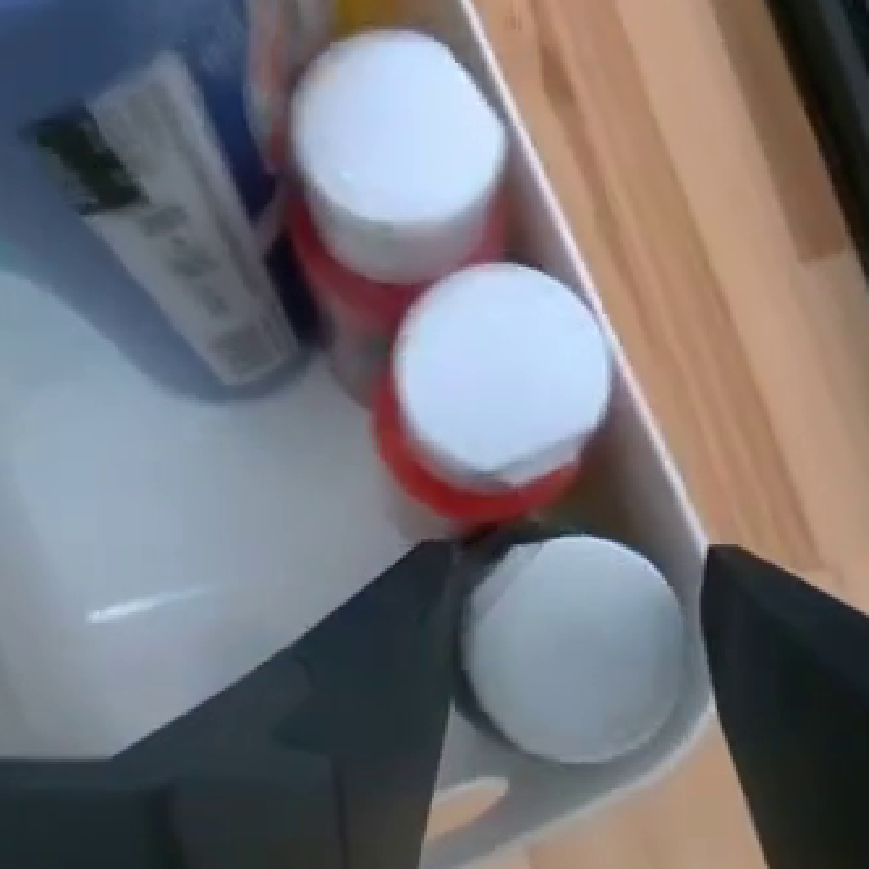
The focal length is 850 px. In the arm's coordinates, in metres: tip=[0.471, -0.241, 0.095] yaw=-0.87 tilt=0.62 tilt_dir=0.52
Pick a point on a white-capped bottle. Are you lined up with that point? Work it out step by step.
White-capped bottle: pixel (571, 647)
Spot straight below the gripper: (592, 619)
Offset right in the picture: about -0.004 m
Offset up in the picture: about -0.003 m
Picture right, in the arm's axes = (cos(yaw), sin(yaw)) = (cos(-0.87), sin(-0.87)) = (0.645, -0.764)
Picture up, in the arm's axes = (-sin(yaw), cos(yaw)) = (0.764, 0.645)
Move = offset right * picture right + offset up * picture up = -0.004 * (0.645, -0.764) + (-0.003) * (0.764, 0.645) = (-0.005, 0.001) m
Goal = tip + move = (0.471, -0.241) + (-0.005, 0.001) = (0.466, -0.240) m
Distance to move = sqrt((-0.005)^2 + 0.001^2) = 0.005 m
Lined up (within 0.02 m)? 0.005 < 0.02, so yes
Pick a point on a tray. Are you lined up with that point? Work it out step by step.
Tray: pixel (103, 564)
Spot straight below the gripper: (592, 619)
Offset right in the picture: about -0.092 m
Offset up in the picture: about 0.019 m
Picture right, in the arm's axes = (cos(yaw), sin(yaw)) = (cos(-0.87), sin(-0.87)) = (0.645, -0.764)
Picture up, in the arm's axes = (-sin(yaw), cos(yaw)) = (0.764, 0.645)
Move = offset right * picture right + offset up * picture up = -0.092 * (0.645, -0.764) + 0.019 * (0.764, 0.645) = (-0.045, 0.083) m
Goal = tip + move = (0.471, -0.241) + (-0.045, 0.083) = (0.426, -0.158) m
Distance to move = sqrt((-0.045)^2 + 0.083^2) = 0.094 m
Lined up (within 0.02 m)? 0.094 >= 0.02, so no
